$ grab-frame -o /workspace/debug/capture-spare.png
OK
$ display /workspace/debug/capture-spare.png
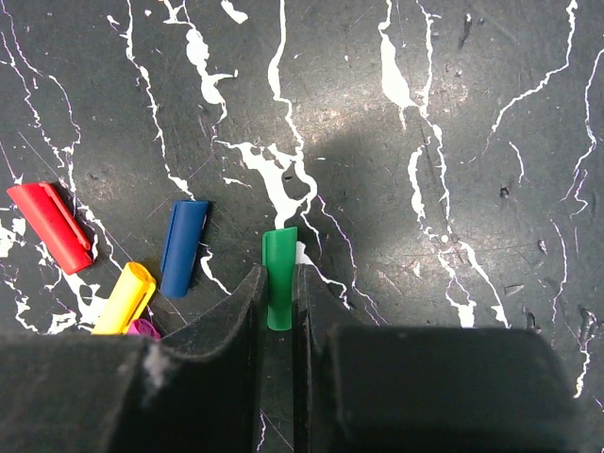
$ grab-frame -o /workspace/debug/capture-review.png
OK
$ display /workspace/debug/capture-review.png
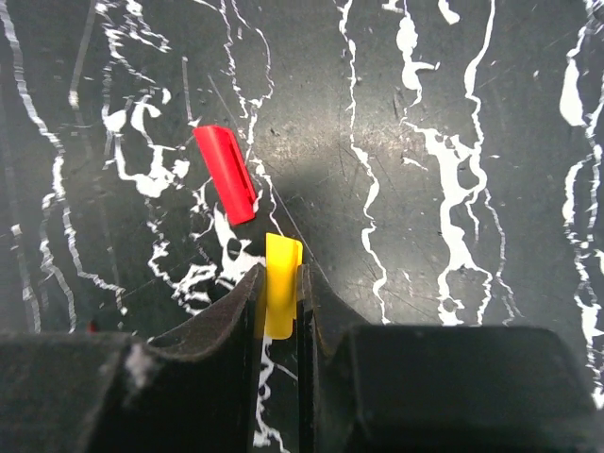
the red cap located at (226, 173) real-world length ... 41 millimetres
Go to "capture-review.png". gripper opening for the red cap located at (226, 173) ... 15 millimetres
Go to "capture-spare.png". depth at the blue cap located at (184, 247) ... 146 millimetres
